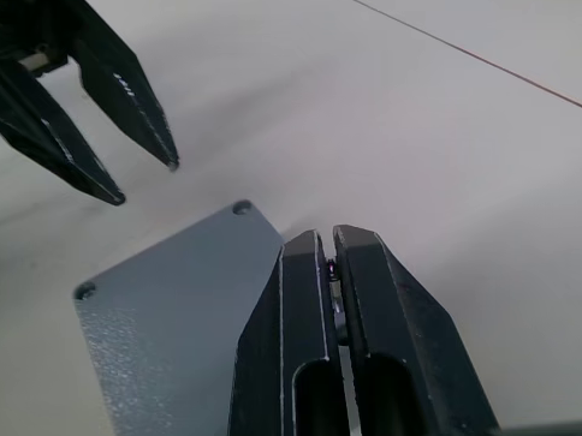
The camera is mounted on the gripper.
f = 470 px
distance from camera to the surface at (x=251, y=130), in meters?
Its depth is about 0.295 meters.
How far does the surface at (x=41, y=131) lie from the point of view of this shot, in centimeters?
13.5 centimeters, roughly.
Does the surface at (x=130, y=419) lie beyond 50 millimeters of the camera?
Yes
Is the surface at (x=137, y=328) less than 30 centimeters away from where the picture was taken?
Yes
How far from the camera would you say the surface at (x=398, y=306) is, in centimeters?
6.9 centimeters from the camera.
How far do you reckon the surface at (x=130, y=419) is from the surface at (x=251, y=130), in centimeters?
~21.0 centimeters
